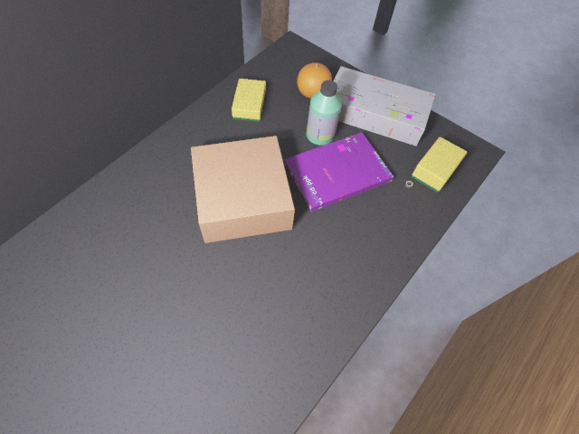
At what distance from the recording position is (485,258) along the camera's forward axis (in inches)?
61.44

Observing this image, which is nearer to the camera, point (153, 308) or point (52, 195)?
point (153, 308)

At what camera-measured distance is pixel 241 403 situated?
58.6 centimetres

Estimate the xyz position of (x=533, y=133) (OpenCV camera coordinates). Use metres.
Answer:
(1.118, -0.385, 1.887)

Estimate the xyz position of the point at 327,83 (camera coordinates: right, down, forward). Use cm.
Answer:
(7.0, -24.6, 73.6)

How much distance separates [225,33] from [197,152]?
1.806 feet

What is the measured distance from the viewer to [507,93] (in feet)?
6.59

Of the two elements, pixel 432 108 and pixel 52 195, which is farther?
pixel 432 108

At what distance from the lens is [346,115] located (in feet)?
2.77

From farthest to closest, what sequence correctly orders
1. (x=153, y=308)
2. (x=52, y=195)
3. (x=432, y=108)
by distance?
(x=432, y=108)
(x=52, y=195)
(x=153, y=308)

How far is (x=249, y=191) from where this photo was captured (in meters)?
0.68

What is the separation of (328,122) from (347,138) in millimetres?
69

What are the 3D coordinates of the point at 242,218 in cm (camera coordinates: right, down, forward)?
(-7.8, 0.2, 65.8)

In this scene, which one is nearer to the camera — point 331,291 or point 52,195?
point 331,291

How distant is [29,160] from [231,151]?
47.6cm

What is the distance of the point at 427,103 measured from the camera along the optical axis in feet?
2.74

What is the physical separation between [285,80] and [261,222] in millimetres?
408

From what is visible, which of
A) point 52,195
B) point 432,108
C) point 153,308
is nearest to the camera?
point 153,308

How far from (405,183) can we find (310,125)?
0.22 m

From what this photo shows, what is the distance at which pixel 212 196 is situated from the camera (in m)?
0.67

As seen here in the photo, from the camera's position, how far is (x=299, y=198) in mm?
767

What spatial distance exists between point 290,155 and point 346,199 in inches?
5.83

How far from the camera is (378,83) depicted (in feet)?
2.81
